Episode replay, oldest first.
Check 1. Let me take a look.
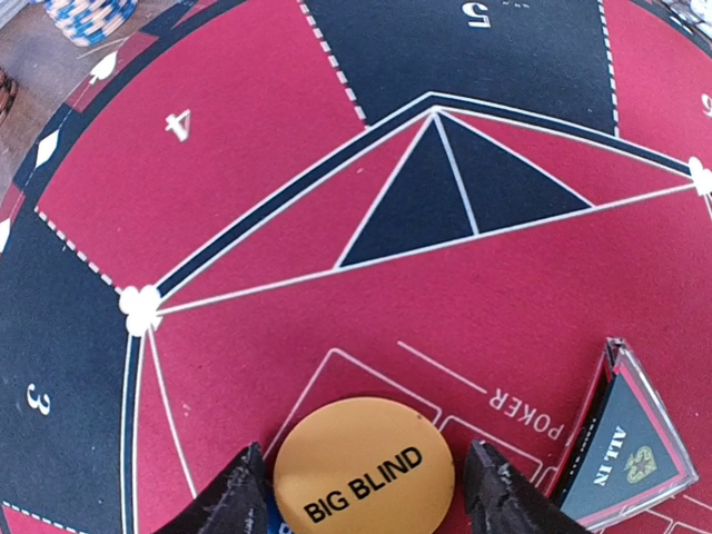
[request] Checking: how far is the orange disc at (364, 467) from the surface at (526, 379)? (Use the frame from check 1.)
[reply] About 5.1cm.
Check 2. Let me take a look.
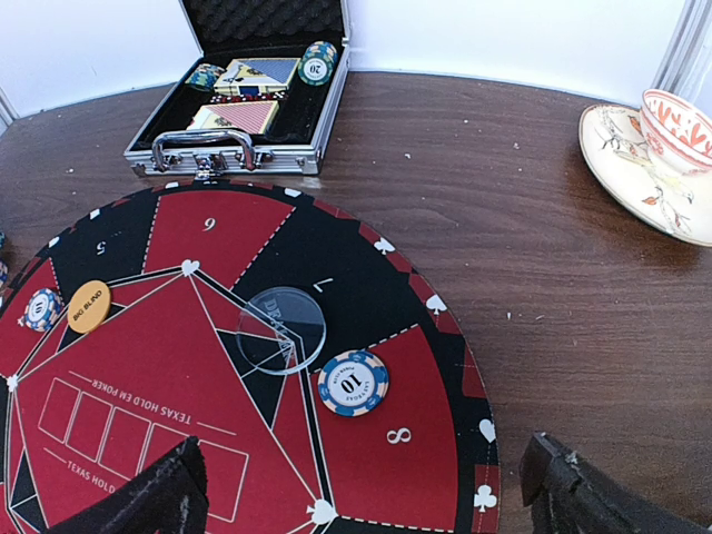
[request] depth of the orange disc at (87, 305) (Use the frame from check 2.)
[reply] About 25.8cm.
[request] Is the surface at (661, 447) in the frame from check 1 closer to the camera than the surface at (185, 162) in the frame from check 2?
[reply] Yes.
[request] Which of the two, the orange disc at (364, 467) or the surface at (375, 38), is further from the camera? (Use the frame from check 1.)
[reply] The surface at (375, 38).
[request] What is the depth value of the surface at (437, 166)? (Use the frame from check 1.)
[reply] About 10.6cm.
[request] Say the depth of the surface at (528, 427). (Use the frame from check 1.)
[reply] About 9.4cm.
